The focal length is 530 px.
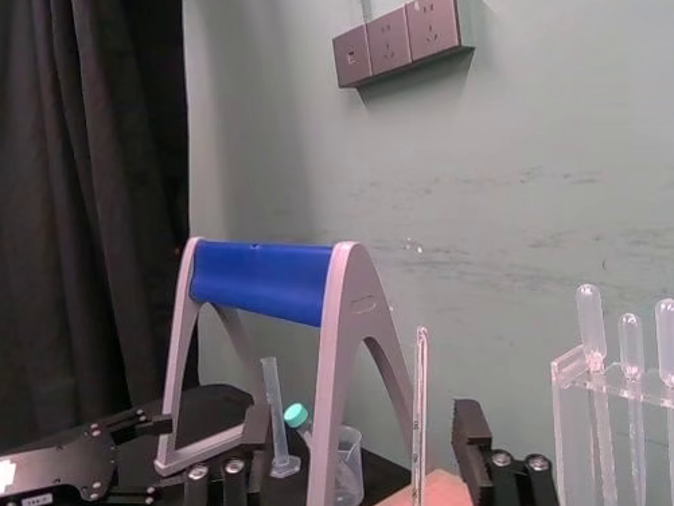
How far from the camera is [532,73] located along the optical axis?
684 millimetres

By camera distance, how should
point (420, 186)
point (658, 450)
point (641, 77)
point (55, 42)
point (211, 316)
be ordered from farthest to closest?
point (211, 316) → point (55, 42) → point (420, 186) → point (658, 450) → point (641, 77)

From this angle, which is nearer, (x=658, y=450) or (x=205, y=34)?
(x=658, y=450)

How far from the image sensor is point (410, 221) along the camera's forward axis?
892mm

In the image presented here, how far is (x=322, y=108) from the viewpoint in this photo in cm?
102.3

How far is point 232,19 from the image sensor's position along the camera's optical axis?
121.6cm

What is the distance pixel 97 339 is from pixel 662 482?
97.6 centimetres

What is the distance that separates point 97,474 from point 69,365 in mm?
819

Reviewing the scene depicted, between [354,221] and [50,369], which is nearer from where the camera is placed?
[354,221]

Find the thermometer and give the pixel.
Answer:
(417, 421)

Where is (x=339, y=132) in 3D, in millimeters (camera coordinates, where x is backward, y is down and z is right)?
(-996, -228, 5)

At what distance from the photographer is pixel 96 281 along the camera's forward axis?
1.071 m

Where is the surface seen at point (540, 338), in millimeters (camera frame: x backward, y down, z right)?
(-739, 118, 281)

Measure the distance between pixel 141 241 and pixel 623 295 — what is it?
0.801 metres

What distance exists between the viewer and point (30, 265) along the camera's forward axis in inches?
44.58

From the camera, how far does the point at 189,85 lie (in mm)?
1437

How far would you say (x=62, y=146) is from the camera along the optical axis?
1.047 metres

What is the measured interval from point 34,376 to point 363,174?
0.847 m
